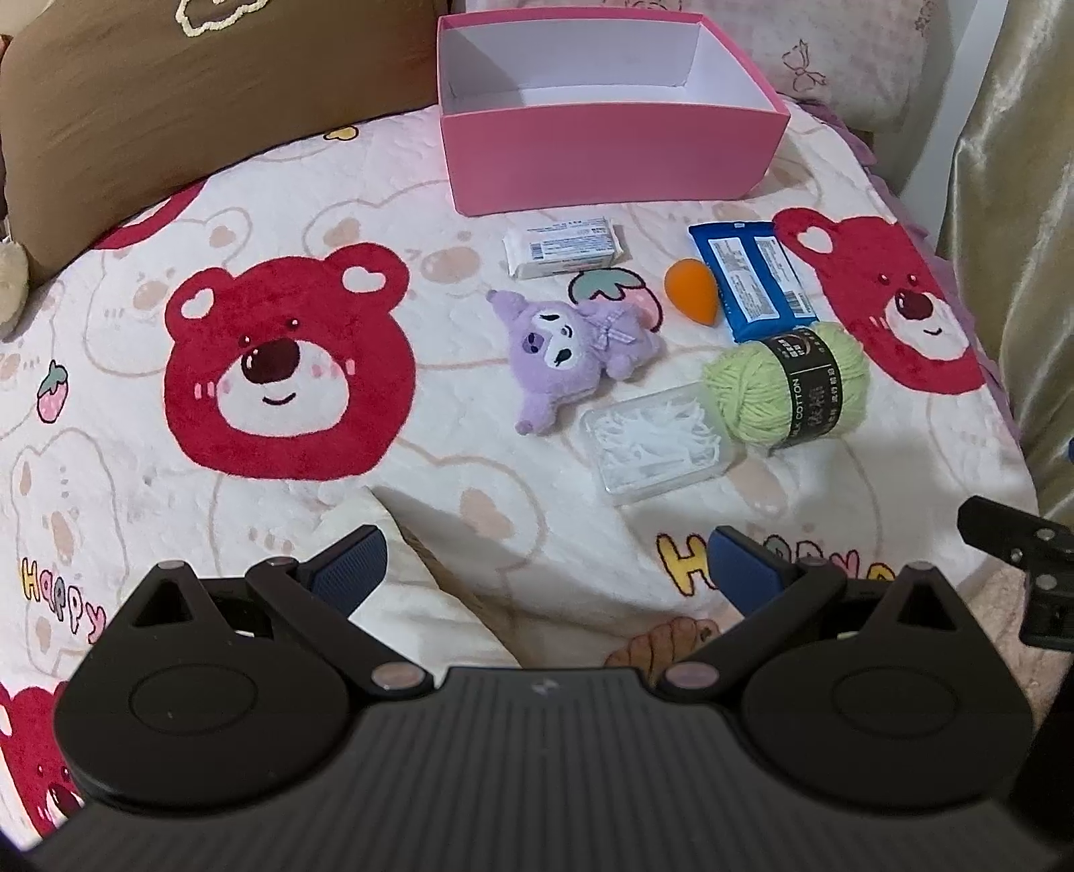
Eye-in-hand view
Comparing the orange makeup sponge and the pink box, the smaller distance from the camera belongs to the pink box.
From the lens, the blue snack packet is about fourteen inches away.
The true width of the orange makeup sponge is two inches.
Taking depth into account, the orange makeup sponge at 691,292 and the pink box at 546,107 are seven inches apart.
